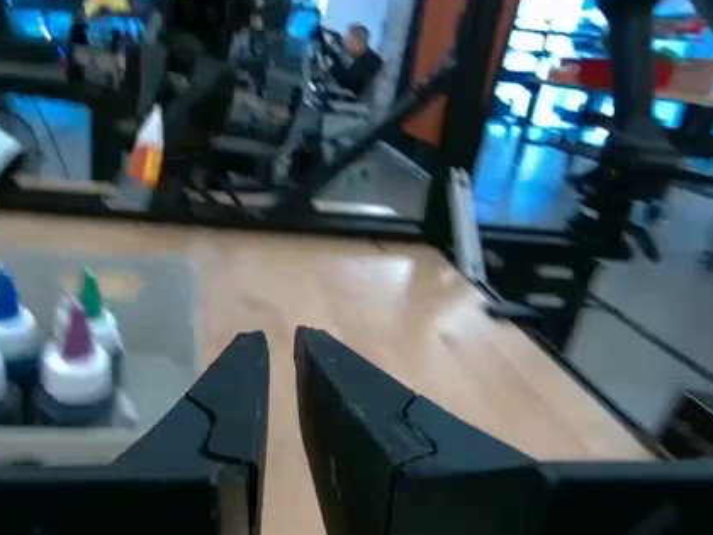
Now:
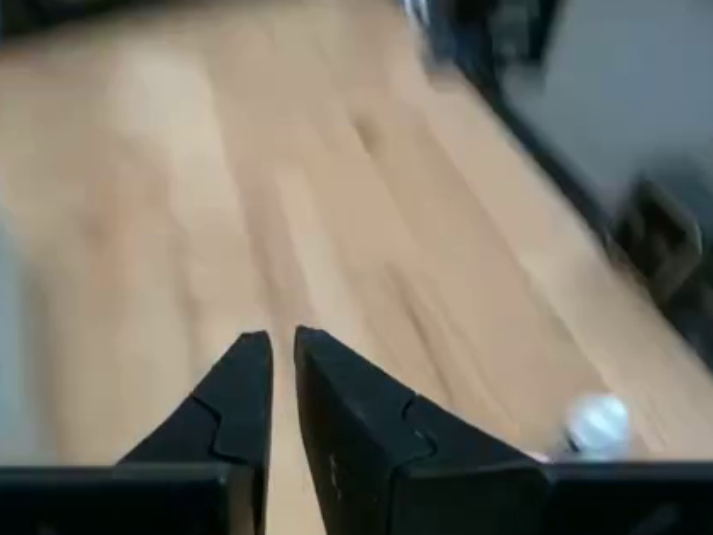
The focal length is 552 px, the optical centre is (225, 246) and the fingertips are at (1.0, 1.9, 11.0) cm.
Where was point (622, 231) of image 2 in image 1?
[666, 435]
